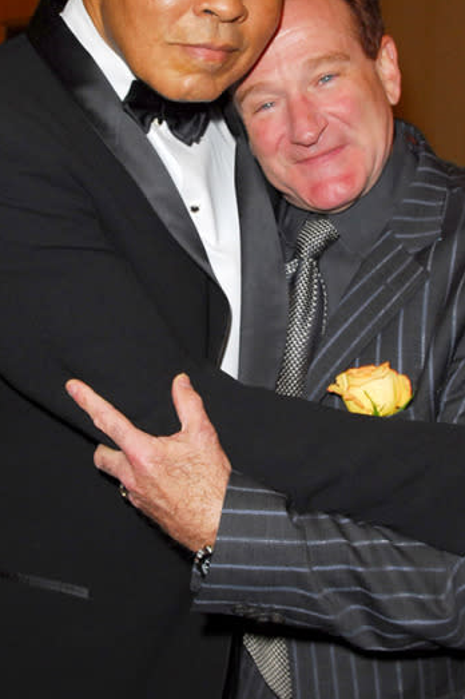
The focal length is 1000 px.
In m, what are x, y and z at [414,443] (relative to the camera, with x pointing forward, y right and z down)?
(1.29, 0.23, 0.12)

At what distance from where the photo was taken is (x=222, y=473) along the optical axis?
130 centimetres

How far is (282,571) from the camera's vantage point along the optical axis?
1.30 meters

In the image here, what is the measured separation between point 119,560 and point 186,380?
1.12 feet

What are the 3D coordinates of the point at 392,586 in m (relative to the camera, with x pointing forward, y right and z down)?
(1.32, 0.21, 0.31)

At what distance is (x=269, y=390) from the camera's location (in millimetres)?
1345

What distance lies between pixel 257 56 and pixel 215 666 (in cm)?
94

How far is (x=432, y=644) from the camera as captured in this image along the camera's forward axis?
1.38 m

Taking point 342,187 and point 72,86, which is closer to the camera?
point 72,86

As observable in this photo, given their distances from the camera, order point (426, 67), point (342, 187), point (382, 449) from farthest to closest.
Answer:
point (426, 67) > point (342, 187) > point (382, 449)

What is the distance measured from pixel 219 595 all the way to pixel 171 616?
0.24 m

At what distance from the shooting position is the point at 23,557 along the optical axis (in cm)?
145

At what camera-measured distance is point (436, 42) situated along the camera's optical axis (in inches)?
211

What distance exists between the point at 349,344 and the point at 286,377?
0.42 feet

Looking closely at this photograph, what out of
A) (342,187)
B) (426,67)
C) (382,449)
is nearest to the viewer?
(382,449)

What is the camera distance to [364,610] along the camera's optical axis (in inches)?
52.3

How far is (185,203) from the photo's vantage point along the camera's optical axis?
1.55 metres

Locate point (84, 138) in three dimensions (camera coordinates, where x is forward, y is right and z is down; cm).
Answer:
(140, -21, -30)

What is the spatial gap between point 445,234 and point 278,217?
411 mm

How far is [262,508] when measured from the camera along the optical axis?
1.30m

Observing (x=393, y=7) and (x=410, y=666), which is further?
(x=393, y=7)

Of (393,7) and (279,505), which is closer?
(279,505)

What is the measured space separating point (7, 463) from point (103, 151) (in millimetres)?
467
